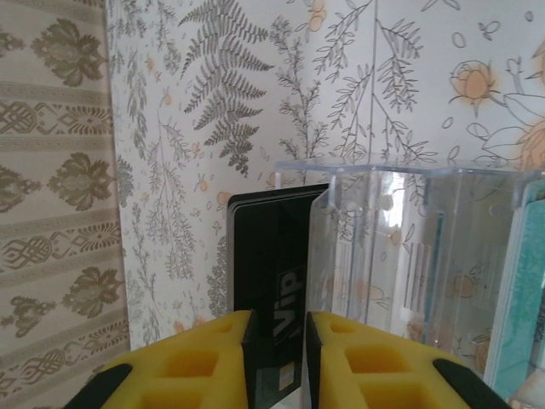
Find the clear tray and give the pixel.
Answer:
(409,247)

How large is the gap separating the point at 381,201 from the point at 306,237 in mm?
89

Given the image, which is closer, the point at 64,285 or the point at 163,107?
the point at 163,107

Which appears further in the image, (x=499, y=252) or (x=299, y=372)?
(x=499, y=252)

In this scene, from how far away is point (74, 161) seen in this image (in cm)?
37.8

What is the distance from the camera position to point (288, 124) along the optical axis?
0.754 ft

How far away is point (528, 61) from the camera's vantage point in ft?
0.48

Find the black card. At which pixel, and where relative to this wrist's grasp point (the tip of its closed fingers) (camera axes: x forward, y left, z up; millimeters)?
(272, 247), offset (24, 3, 19)

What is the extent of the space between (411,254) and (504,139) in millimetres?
76

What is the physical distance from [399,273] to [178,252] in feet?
0.71

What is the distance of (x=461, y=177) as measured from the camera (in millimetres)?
170

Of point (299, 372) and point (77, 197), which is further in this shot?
point (77, 197)

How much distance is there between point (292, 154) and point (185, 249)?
0.16m

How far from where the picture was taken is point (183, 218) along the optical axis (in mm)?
318

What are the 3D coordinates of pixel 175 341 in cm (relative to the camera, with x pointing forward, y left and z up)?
(7.4, 2.2, -3.0)

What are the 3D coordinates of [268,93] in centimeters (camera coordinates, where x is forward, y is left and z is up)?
(23.6, 0.5, 7.9)

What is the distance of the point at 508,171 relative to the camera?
15.7 cm

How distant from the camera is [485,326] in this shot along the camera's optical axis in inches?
6.84

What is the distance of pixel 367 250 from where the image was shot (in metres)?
0.21
